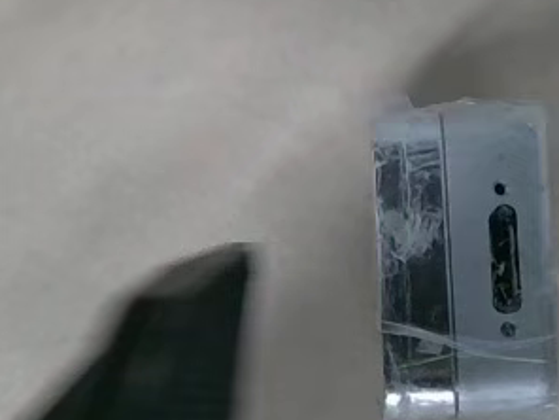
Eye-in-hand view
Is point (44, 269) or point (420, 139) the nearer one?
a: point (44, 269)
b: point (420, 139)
b: point (420, 139)
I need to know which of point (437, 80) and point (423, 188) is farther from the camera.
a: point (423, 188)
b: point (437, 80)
b: point (437, 80)
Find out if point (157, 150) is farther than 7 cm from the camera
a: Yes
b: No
a: Yes
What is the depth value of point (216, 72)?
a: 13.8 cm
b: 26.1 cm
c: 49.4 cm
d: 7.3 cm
a: 13.8 cm
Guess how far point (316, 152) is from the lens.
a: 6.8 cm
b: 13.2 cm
b: 13.2 cm
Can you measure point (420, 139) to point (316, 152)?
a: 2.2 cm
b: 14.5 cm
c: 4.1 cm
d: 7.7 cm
c: 4.1 cm
